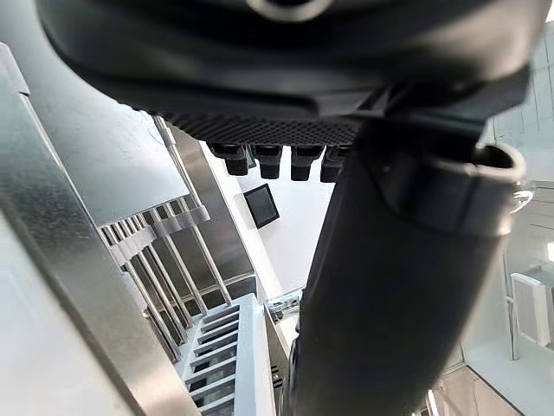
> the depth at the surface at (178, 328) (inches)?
The depth is 12 in.
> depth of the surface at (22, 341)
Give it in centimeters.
7 cm or so.
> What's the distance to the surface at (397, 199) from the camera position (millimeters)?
45 mm from the camera.
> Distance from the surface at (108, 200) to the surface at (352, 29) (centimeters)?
They're about 16 cm apart.
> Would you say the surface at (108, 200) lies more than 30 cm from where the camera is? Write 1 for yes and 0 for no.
0
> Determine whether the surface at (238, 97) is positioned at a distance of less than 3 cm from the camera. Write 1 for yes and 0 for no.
0
